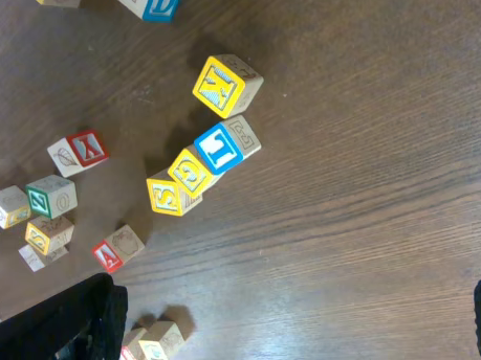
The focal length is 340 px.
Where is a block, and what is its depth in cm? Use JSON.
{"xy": [52, 197], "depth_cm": 33.4}
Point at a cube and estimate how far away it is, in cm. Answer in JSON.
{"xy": [6, 207], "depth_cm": 36.7}
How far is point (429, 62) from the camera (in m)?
0.202
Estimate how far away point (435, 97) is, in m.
0.207
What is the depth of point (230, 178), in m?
0.282
